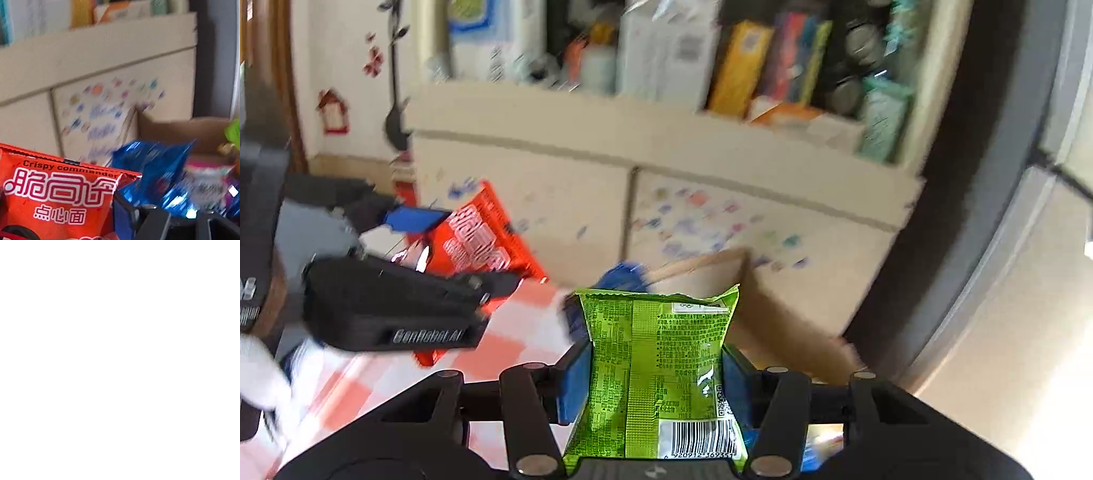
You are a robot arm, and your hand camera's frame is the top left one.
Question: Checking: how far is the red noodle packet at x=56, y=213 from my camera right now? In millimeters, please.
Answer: The red noodle packet at x=56, y=213 sits about 122 millimeters away.

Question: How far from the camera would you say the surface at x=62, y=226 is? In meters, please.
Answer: Looks like 0.119 meters.

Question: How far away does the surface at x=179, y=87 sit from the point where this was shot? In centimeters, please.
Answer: Maybe 42.8 centimeters.

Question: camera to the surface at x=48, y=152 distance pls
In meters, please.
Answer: Looks like 0.312 meters.

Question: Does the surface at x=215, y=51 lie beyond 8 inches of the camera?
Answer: yes

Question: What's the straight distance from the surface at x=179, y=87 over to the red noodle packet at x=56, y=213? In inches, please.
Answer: I'd say 13.7 inches.

